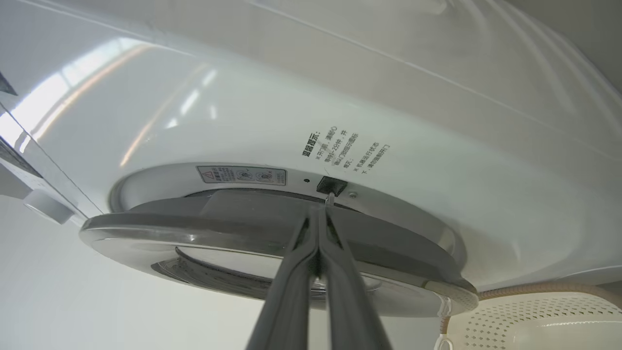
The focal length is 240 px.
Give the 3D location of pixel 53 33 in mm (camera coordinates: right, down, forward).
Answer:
(-115, -72, 99)

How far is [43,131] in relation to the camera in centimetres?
16.8

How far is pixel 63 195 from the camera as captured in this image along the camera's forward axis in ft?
0.859

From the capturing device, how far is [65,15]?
9.2 cm

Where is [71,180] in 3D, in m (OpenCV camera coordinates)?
(-0.233, -0.014, 0.227)

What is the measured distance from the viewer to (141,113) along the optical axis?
135 mm

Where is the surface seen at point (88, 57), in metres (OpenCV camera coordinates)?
(-0.105, -0.065, 0.108)

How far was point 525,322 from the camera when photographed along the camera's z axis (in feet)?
1.278

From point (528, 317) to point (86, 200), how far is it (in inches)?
25.99

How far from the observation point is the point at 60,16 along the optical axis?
0.302 ft

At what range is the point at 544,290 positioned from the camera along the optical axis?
0.315 m

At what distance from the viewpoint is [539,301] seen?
13.61 inches

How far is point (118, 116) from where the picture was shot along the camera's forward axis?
5.54 inches
